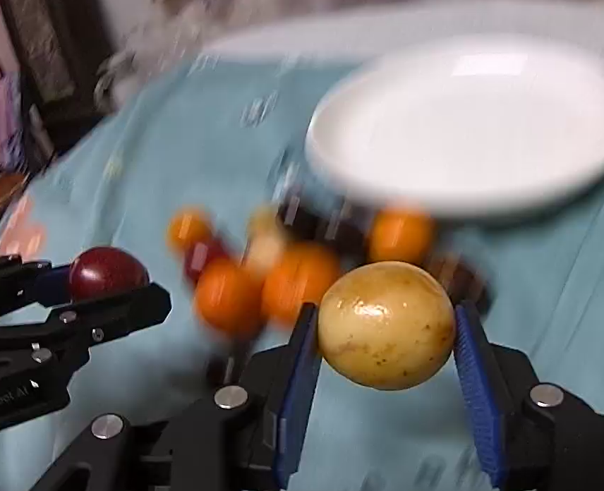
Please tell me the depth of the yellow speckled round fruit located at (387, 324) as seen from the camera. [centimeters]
10.3

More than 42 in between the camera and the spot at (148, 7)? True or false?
True.

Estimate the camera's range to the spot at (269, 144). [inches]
15.9

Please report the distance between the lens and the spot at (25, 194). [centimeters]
51.6

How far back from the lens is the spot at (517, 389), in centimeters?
7.7

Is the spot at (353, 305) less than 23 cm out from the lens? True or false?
True.

